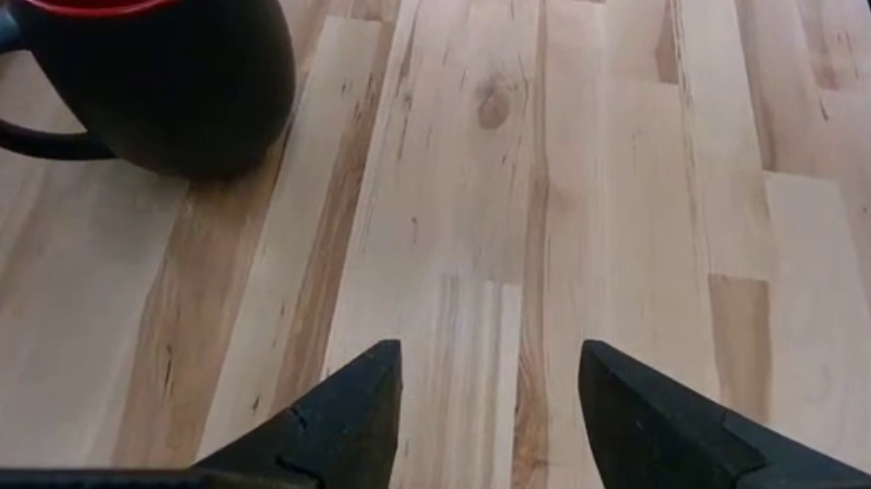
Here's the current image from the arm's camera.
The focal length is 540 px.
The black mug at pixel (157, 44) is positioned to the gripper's left.
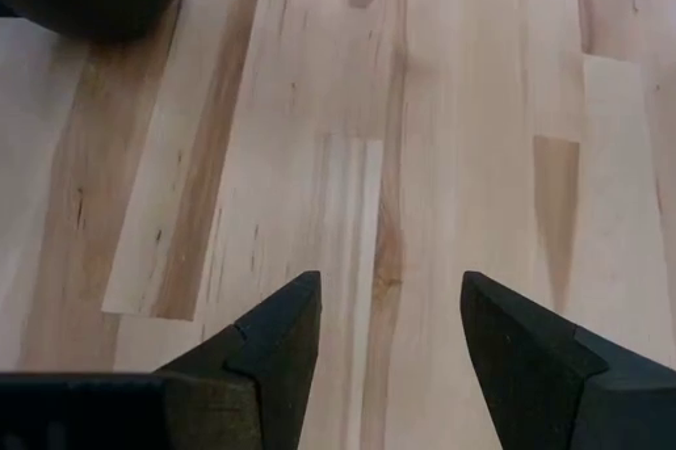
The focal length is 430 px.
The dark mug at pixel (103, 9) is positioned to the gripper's left.
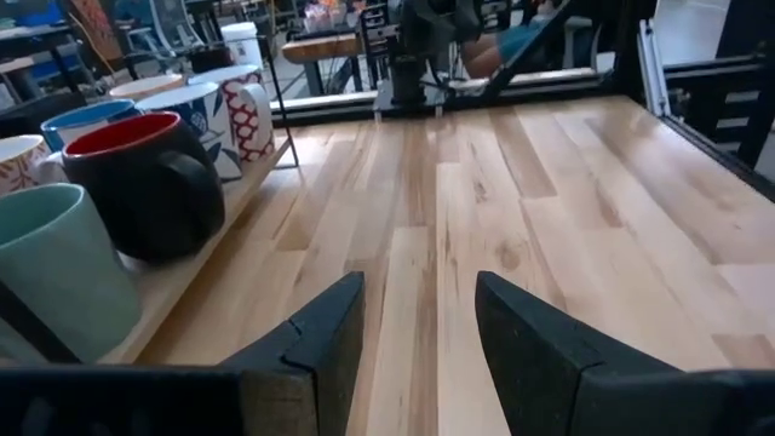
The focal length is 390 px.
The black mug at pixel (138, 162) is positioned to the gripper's left.
